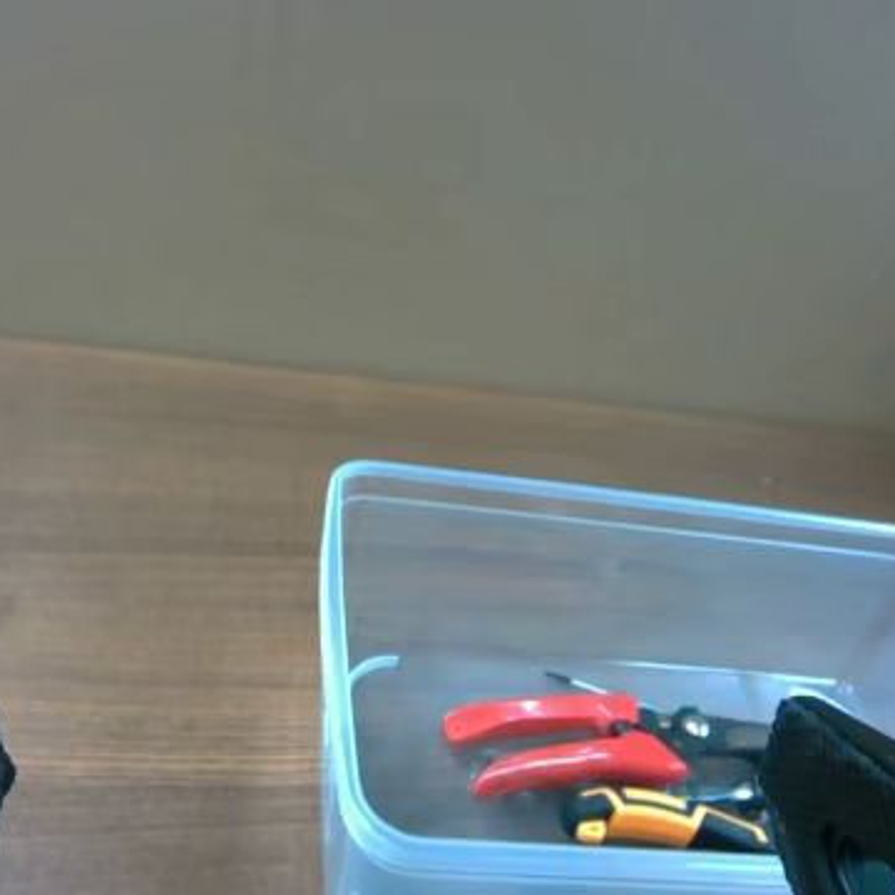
Q: side-to-side offset of the container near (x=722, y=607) from fingertips
A: 16.9 centimeters right or so.
Q: How far must you still advance to be level with the container?
A: Still 26.1 centimeters.
